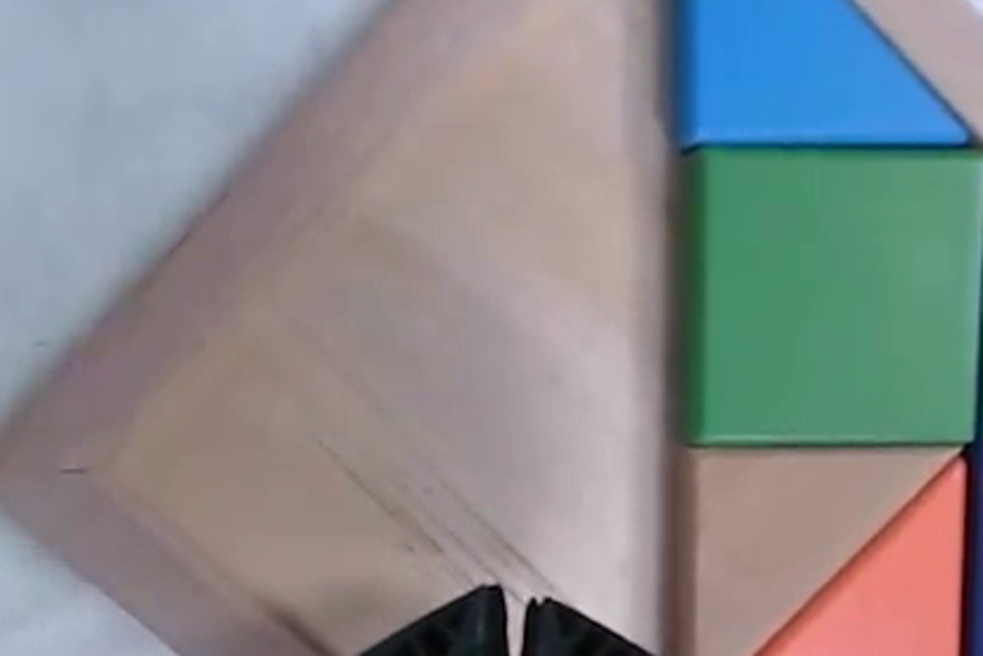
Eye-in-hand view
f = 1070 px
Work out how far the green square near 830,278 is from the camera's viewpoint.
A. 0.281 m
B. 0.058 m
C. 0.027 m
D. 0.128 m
D
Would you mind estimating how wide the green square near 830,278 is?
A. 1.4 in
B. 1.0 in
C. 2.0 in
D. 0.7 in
A
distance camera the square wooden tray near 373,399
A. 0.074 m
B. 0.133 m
B
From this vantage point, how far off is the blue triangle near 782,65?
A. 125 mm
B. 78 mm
A
